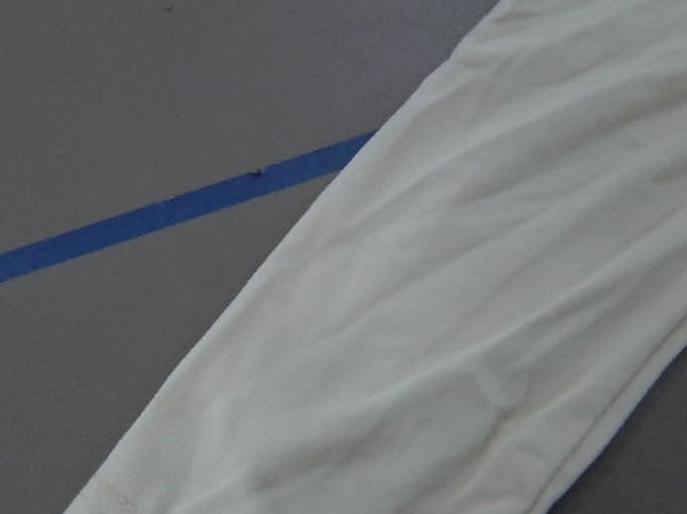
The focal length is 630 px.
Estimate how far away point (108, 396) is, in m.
0.19
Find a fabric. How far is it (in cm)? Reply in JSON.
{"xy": [451, 333], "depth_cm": 18.7}
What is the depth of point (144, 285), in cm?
20.1
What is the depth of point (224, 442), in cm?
18.2
